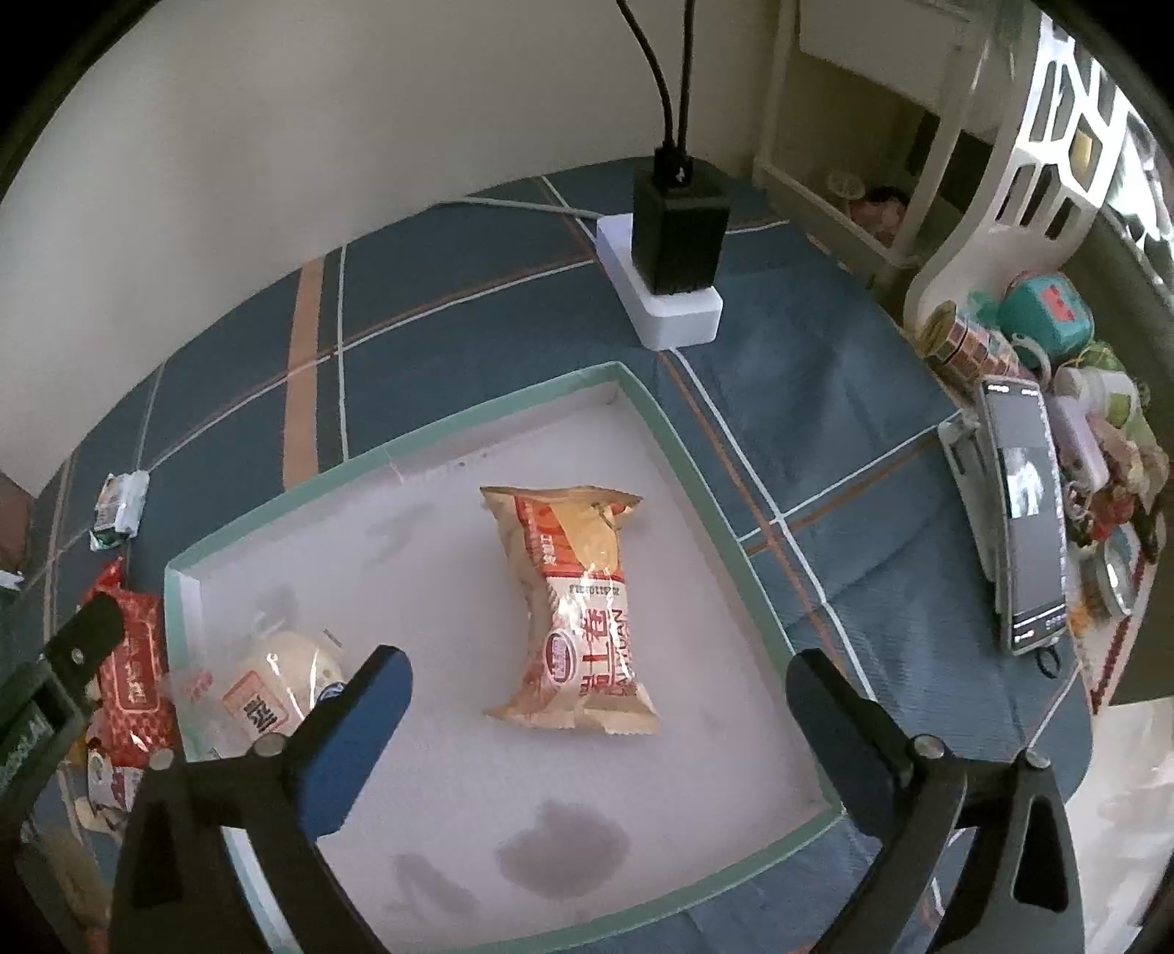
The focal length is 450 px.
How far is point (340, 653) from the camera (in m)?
0.181
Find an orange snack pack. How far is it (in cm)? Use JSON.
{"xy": [579, 610], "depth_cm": 14.7}
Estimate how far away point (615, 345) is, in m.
0.247
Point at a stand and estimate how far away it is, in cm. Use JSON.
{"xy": [971, 494], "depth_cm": 20.4}
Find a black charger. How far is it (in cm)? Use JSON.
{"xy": [672, 257], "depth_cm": 19.9}
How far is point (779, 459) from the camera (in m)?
0.215
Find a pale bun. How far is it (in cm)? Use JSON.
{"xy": [271, 682], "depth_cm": 13.3}
